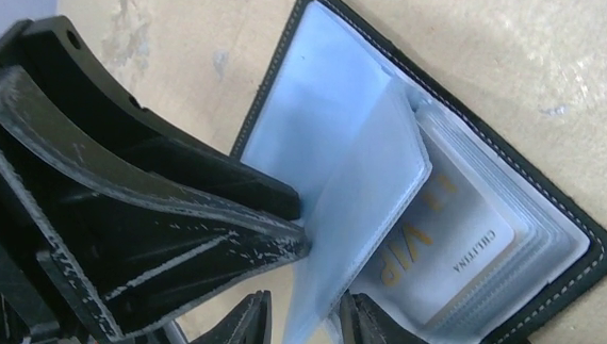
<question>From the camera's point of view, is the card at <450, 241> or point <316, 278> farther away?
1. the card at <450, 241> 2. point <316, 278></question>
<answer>2</answer>
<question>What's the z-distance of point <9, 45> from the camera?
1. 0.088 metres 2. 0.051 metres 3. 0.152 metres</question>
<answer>3</answer>
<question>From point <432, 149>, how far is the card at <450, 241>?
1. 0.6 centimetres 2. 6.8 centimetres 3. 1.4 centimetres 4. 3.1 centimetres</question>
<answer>4</answer>
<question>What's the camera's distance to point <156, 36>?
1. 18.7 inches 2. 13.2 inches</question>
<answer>2</answer>
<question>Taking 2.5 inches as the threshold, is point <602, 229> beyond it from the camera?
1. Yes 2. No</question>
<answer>1</answer>
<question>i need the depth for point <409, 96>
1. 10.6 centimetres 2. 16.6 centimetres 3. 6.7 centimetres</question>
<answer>2</answer>
